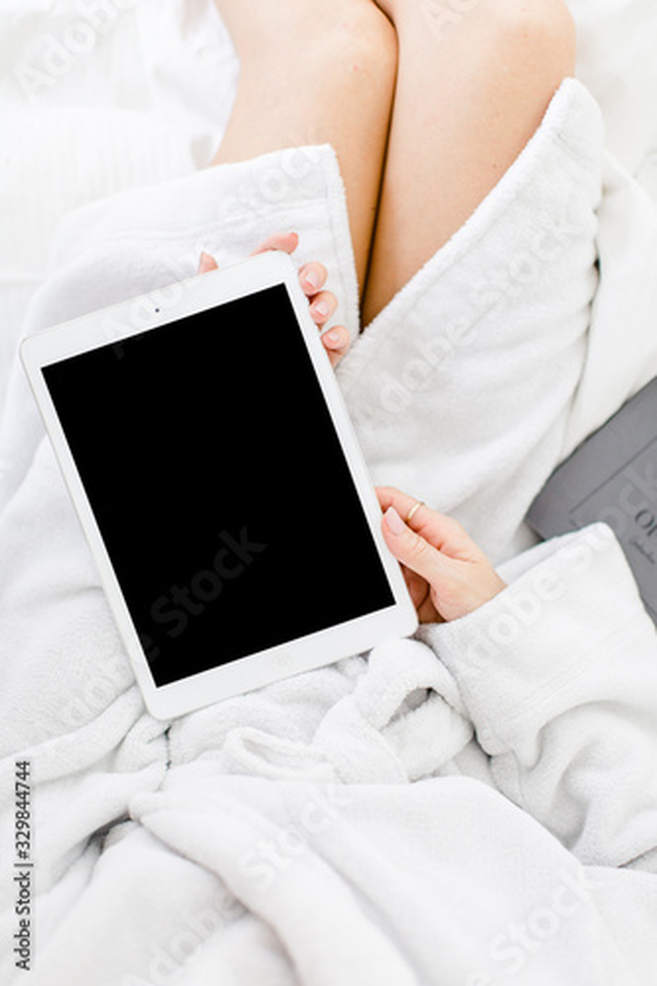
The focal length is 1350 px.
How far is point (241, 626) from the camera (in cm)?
80.8
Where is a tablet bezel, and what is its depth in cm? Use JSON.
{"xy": [146, 322], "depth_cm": 78.4}
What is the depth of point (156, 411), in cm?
79.5
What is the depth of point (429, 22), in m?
0.872
